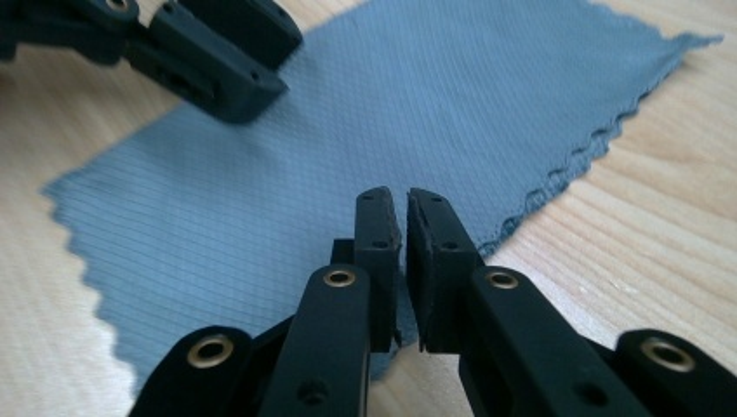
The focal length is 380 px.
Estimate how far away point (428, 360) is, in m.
0.105
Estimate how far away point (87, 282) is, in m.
0.116
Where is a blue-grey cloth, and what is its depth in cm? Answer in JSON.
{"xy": [461, 99], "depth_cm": 15.3}
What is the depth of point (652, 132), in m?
0.147
